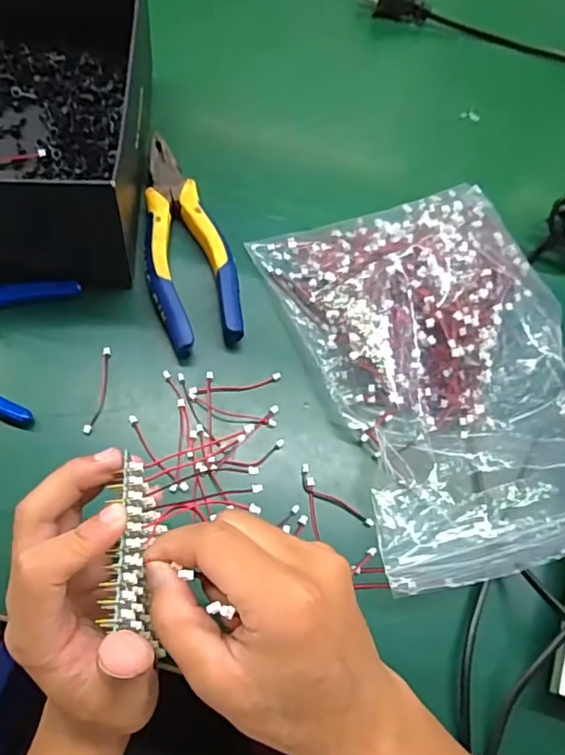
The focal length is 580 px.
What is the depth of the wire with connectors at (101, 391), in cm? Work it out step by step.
Edge pixels: (110, 347), (88, 435)
Real span across the line of sight ≈ 5.6 cm
Span in pixels = √((110 - 88)² + (435 - 347)²) = 91 px
Depth = focal length × real span / span in pixels = 580 × 5.6 / 91 = 35.7 cm
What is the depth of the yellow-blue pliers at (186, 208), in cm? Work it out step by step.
Edge pixels: (156, 133), (228, 347)
Real span across the line of sight ≈ 14.6 cm
Span in pixels = √((228 - 156)² + (347 - 133)²) = 226 px
Depth = focal length × real span / span in pixels = 580 × 14.6 / 226 = 37.5 cm
